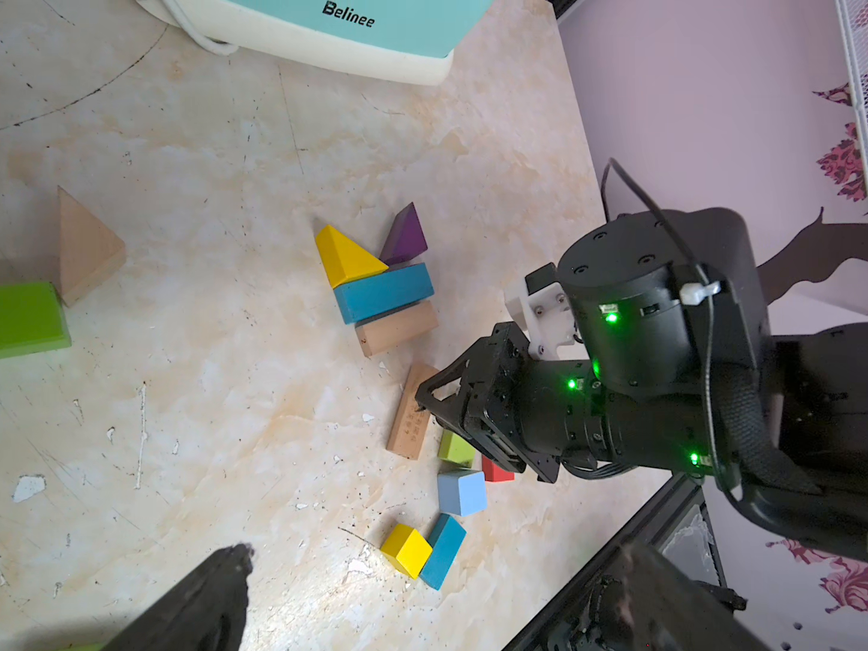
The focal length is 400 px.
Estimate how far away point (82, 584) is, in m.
0.215
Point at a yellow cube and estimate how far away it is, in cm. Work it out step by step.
Pixel: (407, 549)
Edges: (388, 537), (425, 562)
Apparent size = sqrt((425 - 388)^2 + (562 - 537)^2) = 45 px
Actual size ≈ 3.4 cm
Depth = focal length * actual size / apparent size = 400 * 3.4 / 45 = 30.2 cm
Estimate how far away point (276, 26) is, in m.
0.297
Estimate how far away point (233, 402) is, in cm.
27.2
